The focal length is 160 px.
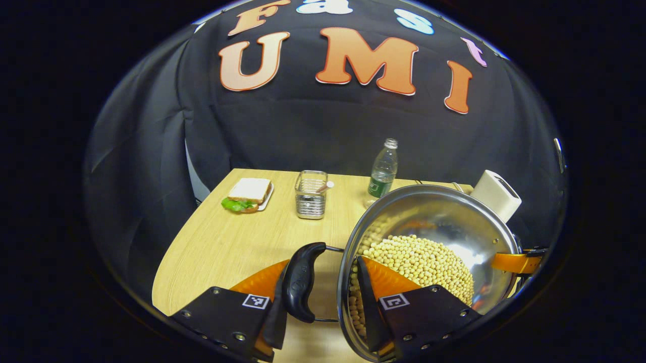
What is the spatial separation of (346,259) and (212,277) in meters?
0.209

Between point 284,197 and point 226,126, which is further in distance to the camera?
point 226,126

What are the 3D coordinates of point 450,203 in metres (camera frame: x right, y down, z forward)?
(0.187, 0.033, 0.179)

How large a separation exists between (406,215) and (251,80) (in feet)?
1.847

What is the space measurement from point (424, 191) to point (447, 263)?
0.413 feet

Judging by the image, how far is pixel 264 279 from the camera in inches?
3.43

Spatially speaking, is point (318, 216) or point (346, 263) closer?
point (346, 263)

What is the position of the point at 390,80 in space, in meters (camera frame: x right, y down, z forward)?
(0.202, -0.349, 0.359)

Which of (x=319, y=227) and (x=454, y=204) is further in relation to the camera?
(x=319, y=227)

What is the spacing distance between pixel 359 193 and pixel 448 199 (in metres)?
0.207

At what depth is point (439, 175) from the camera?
541mm

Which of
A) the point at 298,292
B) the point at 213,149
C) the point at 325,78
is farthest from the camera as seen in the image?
the point at 213,149

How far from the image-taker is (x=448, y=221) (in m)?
0.187

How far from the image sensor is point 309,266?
109 mm

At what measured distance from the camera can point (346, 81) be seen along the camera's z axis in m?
0.377

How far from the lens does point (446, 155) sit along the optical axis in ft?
1.665

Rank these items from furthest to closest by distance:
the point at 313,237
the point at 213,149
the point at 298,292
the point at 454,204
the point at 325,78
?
the point at 213,149, the point at 325,78, the point at 313,237, the point at 454,204, the point at 298,292

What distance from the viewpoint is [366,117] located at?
46.2cm

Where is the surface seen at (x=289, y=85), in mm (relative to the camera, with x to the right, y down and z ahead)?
(-99, -338, 398)

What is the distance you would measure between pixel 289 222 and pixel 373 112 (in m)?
0.438

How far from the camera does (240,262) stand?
192mm

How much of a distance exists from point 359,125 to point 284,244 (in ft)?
1.456

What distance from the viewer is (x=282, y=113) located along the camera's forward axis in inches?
18.47
